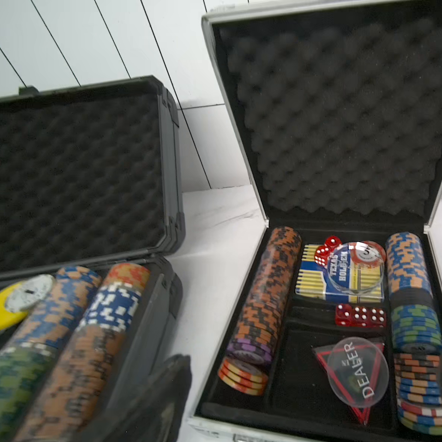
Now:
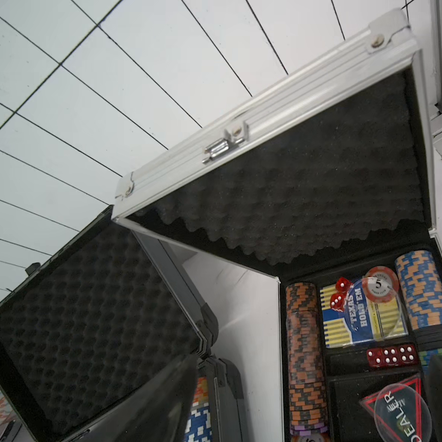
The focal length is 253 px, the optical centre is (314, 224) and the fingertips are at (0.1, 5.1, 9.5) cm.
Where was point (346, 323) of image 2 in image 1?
[323, 275]
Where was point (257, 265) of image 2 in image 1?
[259, 191]
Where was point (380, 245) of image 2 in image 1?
[377, 222]
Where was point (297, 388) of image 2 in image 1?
[255, 306]
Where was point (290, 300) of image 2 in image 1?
[276, 237]
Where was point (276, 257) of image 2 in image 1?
[278, 195]
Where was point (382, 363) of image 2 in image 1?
[350, 317]
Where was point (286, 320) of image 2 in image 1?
[263, 253]
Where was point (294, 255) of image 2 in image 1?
[295, 203]
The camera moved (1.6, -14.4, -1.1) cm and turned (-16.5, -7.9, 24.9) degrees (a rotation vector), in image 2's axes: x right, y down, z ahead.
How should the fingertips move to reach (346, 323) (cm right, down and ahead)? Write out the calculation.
Same point in image 1: (323, 275)
Lens distortion: small
Corrected for the turn = (323, 275) rotated by (16.5, 7.9, -24.9) degrees = (362, 188)
Disparity in y = 188 − 323 = -135 px
Pixels from centre = 188 − 224 = -36 px
Depth = (focal length × move down − pixels from centre × move ahead) / disparity = (253 × (-14.4) − (-36) × (-1.1)) / (-135) = (-3643.2 − 39.6) / (-135) = -3682.8 / (-135) = 27.3 cm
Right of the camera ≈ 3.5 cm
Down from the camera ≈ 10.0 cm
Offset = (right, down, depth) − fingertips = (3.5, 10.0, 27.3) − (0.1, 5.1, 9.5) = (3.4, 4.9, 17.8) cm
Between the fingers? no
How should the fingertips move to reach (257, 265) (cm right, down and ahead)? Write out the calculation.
Same point in image 1: (259, 191)
Lens distortion: small
Corrected for the turn = (259, 191) rotated by (16.5, 7.9, -24.9) degrees = (266, 137)
Disparity in y = 137 − 265 = -128 px
Pixels from centre = 137 − 224 = -87 px
Depth = (focal length × move down − pixels from centre × move ahead) / disparity = (253 × (-14.4) − (-87) × (-1.1)) / (-128) = (-3643.2 − 95.7) / (-128) = -3738.9 / (-128) = 29.2 cm
Right of the camera ≈ -6.6 cm
Down from the camera ≈ 4.4 cm
Offset = (right, down, depth) − fingertips = (-6.6, 4.4, 29.2) − (0.1, 5.1, 9.5) = (-6.7, -0.7, 19.7) cm
Between the fingers? no
